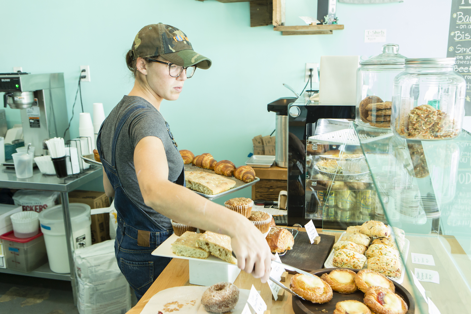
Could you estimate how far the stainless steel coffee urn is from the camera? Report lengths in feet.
8.0 ft

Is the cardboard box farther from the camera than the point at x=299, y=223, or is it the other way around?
the cardboard box

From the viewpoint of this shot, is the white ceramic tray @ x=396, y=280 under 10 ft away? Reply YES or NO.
YES

